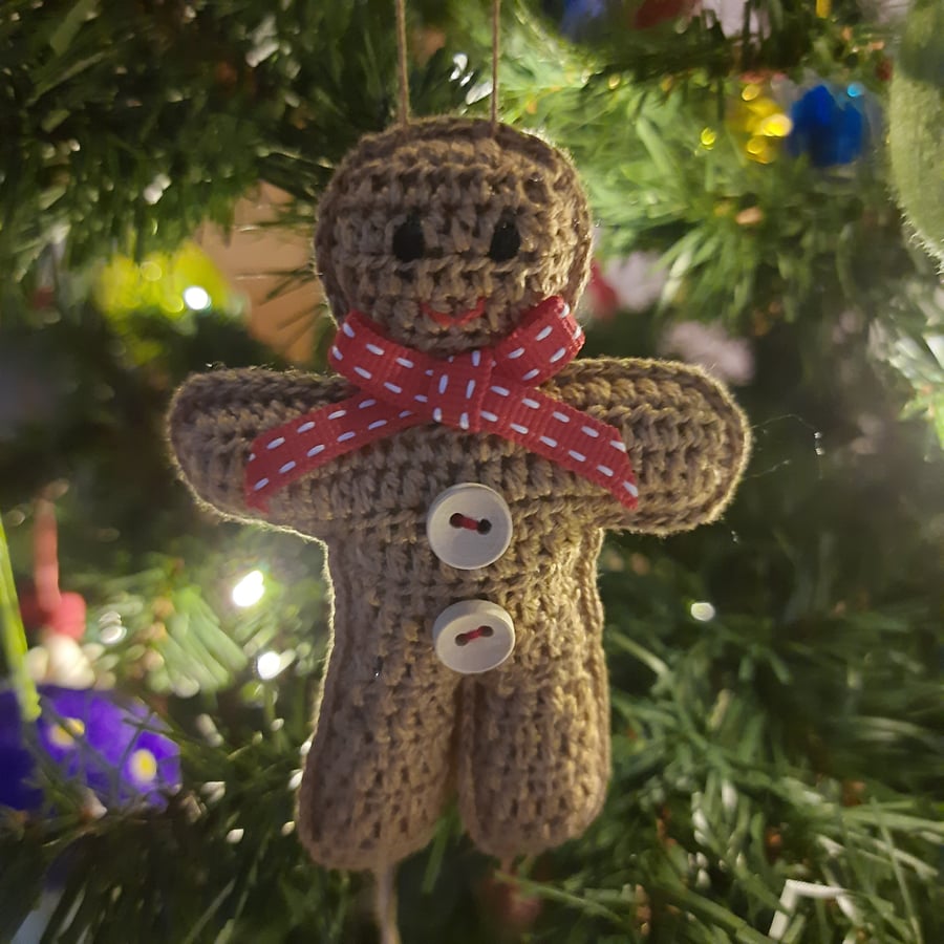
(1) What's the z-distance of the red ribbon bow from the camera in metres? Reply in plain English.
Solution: 0.166 meters, roughly.
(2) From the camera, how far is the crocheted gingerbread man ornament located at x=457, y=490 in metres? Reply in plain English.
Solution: It's 0.166 meters away.
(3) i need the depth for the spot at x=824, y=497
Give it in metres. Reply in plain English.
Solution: Estimated at 0.231 meters.
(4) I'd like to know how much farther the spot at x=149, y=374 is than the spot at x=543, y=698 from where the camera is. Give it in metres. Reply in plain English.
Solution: Depth difference is 0.058 meters.
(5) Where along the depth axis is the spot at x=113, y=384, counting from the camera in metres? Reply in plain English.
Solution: 0.236 meters or so.
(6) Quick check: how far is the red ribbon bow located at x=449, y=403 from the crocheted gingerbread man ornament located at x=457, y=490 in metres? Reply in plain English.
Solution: Around 0.013 meters, point to point.
